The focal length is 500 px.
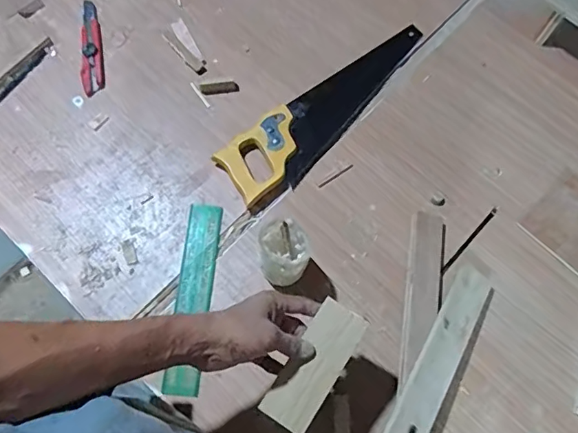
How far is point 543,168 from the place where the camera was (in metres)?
0.756

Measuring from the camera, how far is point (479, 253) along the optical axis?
0.707 meters

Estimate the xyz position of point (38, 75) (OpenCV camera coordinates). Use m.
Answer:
(-0.389, -0.219, 0.777)

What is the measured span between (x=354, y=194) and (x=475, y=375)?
0.291 metres

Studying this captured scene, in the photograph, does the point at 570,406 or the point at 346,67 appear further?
the point at 346,67

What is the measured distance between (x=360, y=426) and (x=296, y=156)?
37.4 cm

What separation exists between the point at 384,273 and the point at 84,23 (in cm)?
61.0

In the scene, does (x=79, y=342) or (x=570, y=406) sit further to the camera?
(x=570, y=406)

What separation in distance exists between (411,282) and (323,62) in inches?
14.51

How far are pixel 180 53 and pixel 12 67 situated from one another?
0.253 meters

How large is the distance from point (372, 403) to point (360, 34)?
22.24 inches

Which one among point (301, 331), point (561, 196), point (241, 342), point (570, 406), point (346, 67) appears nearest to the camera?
point (241, 342)

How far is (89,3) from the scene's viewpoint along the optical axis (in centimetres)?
81.3

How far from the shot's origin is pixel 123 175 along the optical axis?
2.378ft

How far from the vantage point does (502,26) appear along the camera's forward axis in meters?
0.835

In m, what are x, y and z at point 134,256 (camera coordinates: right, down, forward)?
(-0.212, 0.055, 0.686)

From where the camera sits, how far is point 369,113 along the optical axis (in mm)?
775

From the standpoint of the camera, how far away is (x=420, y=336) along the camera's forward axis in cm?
63.5

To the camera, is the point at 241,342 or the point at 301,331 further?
the point at 301,331

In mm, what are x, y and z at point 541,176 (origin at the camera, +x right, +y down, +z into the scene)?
(378, -59, 749)

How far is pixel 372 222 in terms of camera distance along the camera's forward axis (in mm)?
715

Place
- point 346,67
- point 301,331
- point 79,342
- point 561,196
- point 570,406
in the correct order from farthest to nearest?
point 346,67 → point 561,196 → point 570,406 → point 301,331 → point 79,342

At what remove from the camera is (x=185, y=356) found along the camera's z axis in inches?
18.25
